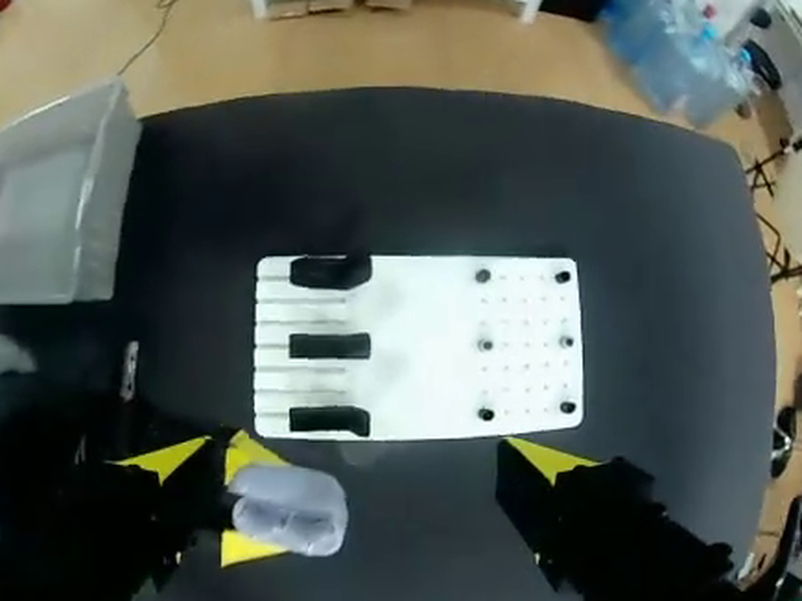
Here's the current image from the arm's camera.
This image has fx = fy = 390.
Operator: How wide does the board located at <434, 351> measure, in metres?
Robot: Around 0.157 metres
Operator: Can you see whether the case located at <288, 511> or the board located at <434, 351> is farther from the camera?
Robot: The board
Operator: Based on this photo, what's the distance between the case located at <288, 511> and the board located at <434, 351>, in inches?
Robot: Around 8.2 inches
